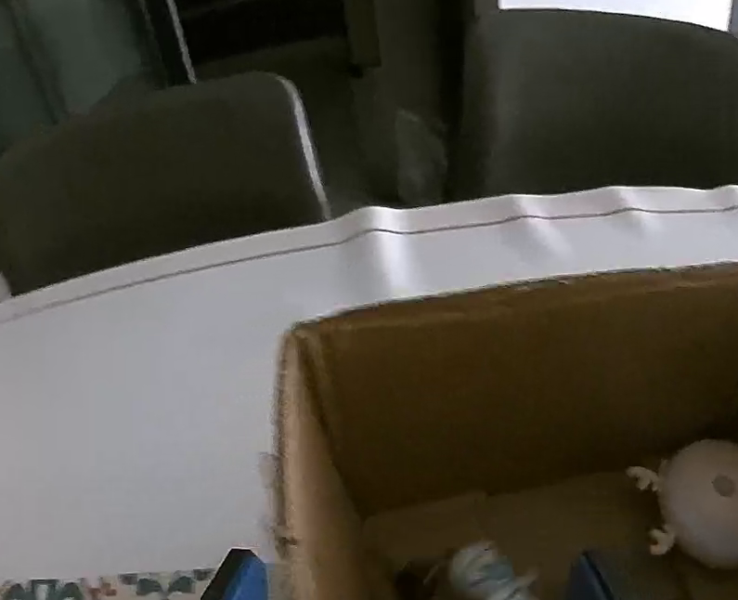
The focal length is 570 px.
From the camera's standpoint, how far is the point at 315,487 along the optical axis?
0.180 meters

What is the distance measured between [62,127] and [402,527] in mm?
511

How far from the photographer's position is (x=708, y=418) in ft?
0.838

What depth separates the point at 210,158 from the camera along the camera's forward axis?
20.23 inches

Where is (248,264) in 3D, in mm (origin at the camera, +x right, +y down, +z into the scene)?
(-102, -32, 477)

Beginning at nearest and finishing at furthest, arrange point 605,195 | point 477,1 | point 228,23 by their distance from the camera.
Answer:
1. point 605,195
2. point 477,1
3. point 228,23

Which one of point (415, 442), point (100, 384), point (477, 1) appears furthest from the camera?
point (477, 1)

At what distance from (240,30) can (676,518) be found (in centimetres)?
311.9

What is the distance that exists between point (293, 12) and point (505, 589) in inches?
120.70

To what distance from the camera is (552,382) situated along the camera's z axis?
8.69 inches

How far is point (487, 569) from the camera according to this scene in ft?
0.787

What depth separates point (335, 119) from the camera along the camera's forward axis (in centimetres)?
221.9

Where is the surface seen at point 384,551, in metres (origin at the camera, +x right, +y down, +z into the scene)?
(0.007, 0.127, 0.270)

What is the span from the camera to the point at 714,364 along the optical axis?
0.224m

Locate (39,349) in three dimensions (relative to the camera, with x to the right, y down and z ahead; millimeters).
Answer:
(-293, 30, 447)

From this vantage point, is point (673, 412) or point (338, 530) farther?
point (673, 412)

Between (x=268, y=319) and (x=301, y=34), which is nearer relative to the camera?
(x=268, y=319)

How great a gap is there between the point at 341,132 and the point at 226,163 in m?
1.693

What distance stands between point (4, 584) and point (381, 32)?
1434 millimetres

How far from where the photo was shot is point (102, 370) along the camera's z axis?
1.360 ft

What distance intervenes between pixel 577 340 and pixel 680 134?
21.99 inches

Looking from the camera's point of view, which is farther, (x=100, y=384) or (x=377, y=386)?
(x=100, y=384)

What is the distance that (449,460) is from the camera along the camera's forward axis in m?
0.253
